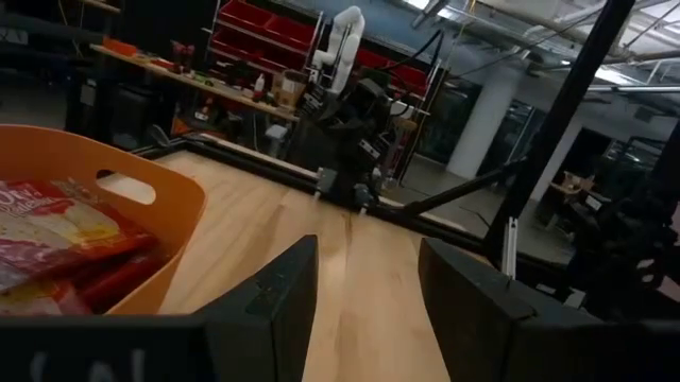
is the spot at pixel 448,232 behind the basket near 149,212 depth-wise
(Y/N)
Y
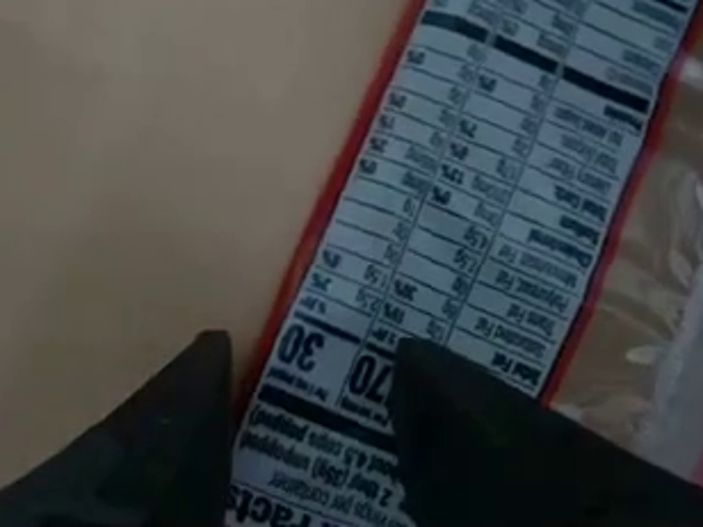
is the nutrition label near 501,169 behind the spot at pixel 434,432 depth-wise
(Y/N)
Y
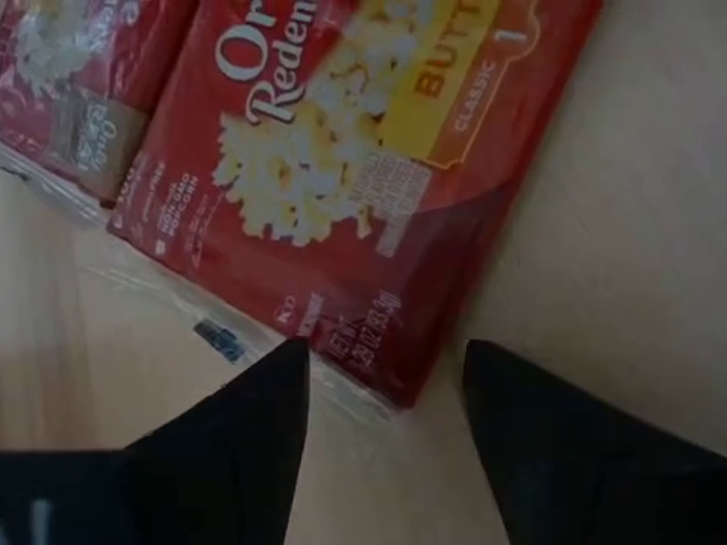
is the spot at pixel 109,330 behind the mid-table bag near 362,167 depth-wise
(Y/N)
Y
